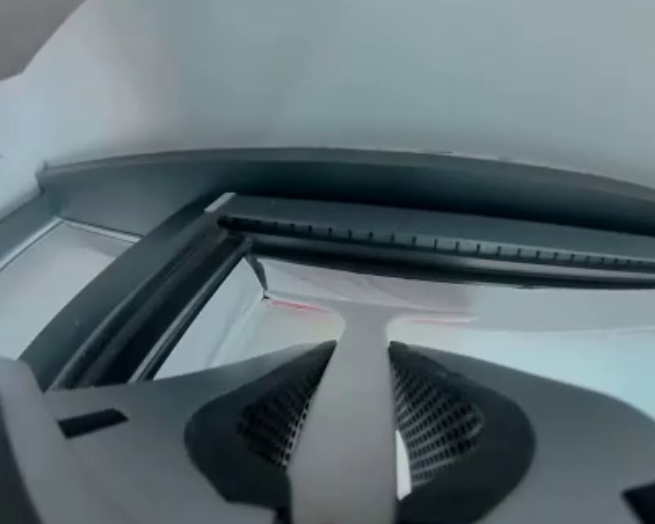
As seen in the photo, which lies farther from the camera: the spot at pixel x=206, y=248 or the spot at pixel x=513, y=268?
=> spot at pixel x=206, y=248
Guess how far the spot at pixel x=320, y=79 is from the lens. [cm]
=> 18.2
Can you measure the spot at pixel x=185, y=191 to the spot at pixel x=151, y=252 in cm?
=> 11.2
the spot at pixel x=185, y=191 or the spot at pixel x=278, y=216 nearer to camera
=> spot at pixel x=278, y=216
